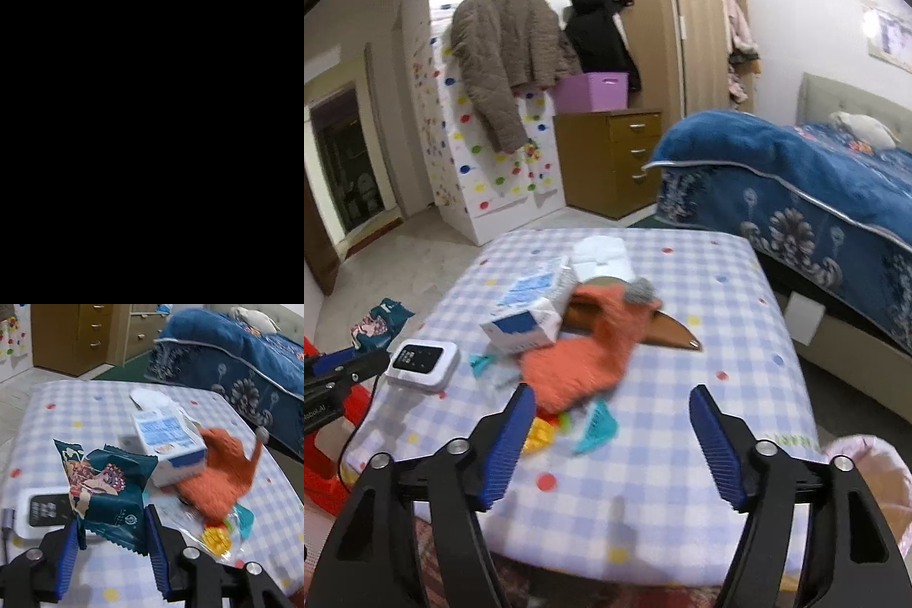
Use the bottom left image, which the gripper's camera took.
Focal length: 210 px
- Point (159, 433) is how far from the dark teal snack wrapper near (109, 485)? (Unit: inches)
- approximately 6.1 inches
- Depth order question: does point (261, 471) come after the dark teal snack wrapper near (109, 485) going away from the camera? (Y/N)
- Y
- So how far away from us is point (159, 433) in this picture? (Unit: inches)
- approximately 10.2 inches
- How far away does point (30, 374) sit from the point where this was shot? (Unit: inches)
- approximately 51.0 inches
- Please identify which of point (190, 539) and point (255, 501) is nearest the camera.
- point (190, 539)
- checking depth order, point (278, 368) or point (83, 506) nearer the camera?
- point (83, 506)
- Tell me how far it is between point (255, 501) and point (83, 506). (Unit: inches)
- approximately 10.2 inches
